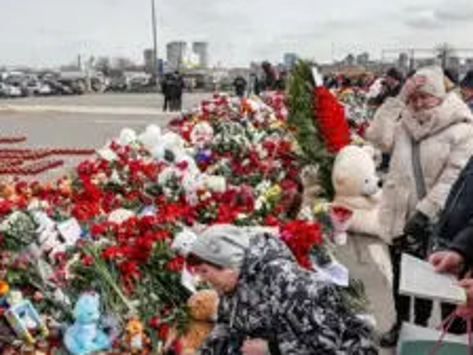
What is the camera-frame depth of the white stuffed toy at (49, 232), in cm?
354.1
